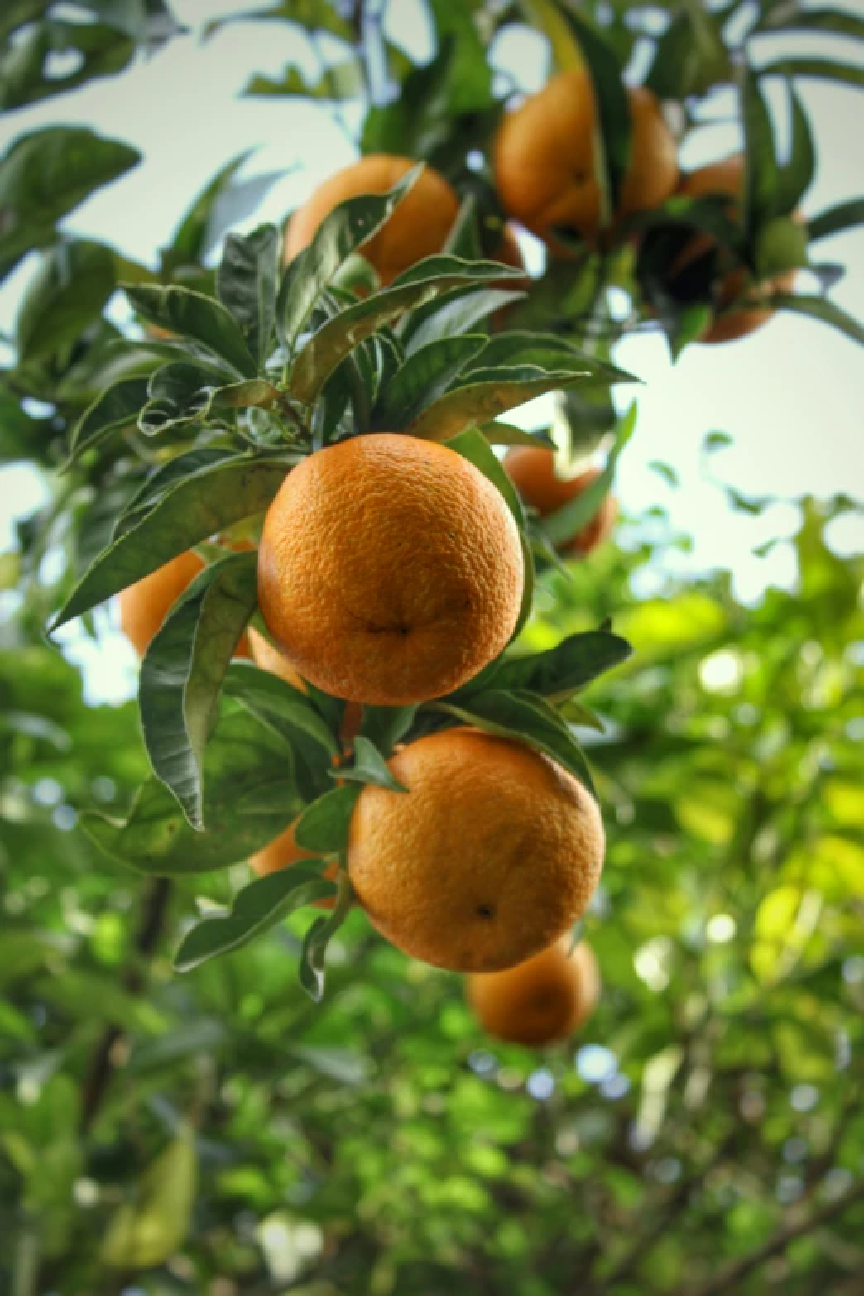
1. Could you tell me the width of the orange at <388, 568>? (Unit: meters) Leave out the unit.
0.073
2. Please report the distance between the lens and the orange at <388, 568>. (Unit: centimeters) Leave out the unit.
45.2
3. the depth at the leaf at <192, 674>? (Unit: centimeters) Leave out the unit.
46.5
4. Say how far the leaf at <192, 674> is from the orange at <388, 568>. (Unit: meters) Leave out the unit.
0.063
